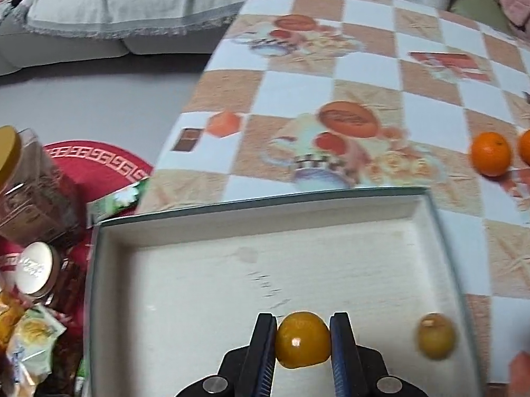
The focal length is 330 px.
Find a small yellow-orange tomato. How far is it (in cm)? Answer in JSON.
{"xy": [303, 339], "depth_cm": 11.1}
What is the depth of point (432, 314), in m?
0.180
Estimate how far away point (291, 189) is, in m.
0.231
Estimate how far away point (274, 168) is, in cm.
23.7
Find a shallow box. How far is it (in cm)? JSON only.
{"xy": [195, 279], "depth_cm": 19.5}
